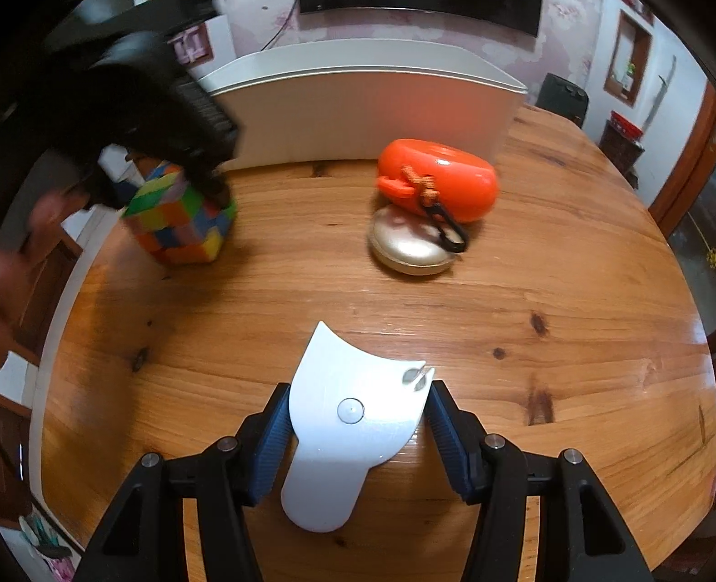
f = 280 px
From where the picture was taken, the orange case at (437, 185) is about thirteen centimetres away.
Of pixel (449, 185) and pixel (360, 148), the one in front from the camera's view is pixel (449, 185).
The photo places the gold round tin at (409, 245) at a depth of fifteen centimetres.
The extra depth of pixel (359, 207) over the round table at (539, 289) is four centimetres.
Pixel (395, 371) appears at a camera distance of eleven centimetres.
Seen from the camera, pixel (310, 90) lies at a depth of sixteen centimetres.
